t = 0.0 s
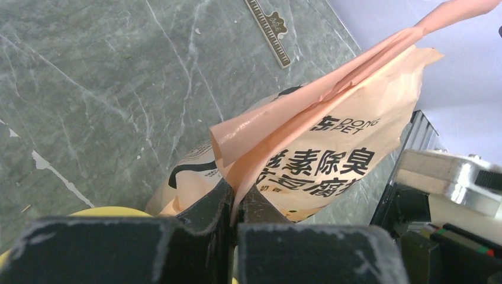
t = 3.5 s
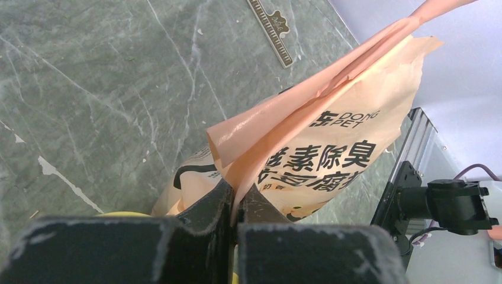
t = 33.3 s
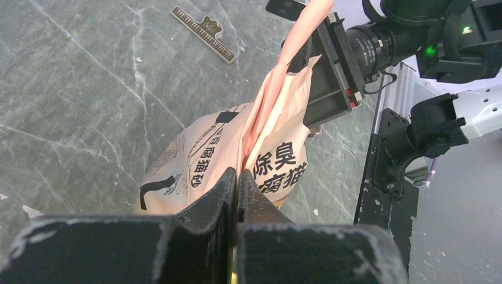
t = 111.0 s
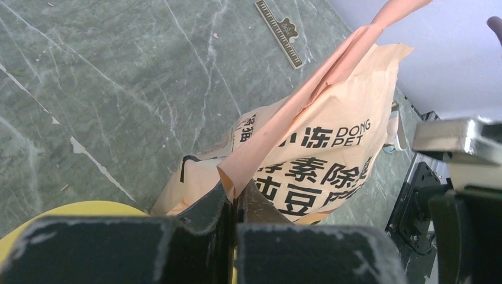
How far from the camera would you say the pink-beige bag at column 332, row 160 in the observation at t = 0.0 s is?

16.0 cm

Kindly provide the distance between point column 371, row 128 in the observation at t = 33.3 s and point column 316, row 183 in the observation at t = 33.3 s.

20.4 cm

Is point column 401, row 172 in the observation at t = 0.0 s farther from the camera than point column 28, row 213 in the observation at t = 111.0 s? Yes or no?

no

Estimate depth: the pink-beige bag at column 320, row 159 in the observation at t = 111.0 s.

16.0 cm

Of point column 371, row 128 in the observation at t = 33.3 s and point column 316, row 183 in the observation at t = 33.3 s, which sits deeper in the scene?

point column 371, row 128 in the observation at t = 33.3 s

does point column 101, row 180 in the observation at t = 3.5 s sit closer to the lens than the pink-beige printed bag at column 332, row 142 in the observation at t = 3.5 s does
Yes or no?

no

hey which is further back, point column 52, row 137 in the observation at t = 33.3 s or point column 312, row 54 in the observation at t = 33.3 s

point column 52, row 137 in the observation at t = 33.3 s

